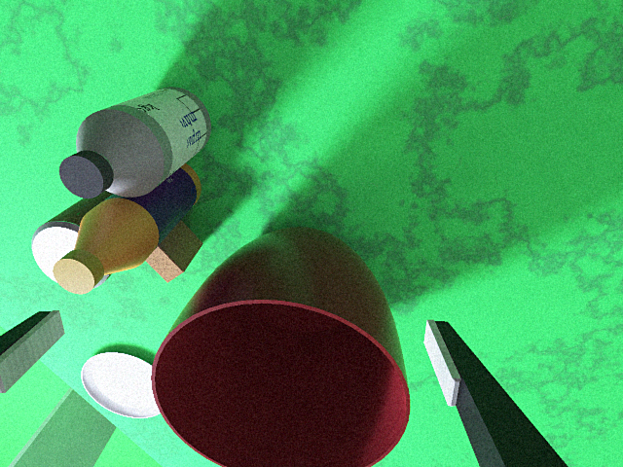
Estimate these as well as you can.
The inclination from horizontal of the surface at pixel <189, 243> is 90 deg.
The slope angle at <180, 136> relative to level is 90 deg.
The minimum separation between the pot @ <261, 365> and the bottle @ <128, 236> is 5.0 cm.
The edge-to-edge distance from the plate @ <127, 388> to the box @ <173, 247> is 19.2 cm.
